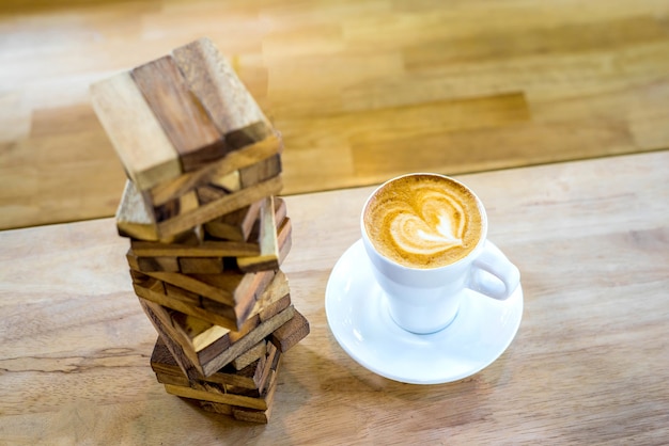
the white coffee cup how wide ~0.102 m.
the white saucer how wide ~0.129 m.
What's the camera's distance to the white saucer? ~0.782 m.
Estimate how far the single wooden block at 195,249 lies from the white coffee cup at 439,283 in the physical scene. ~0.170 m.
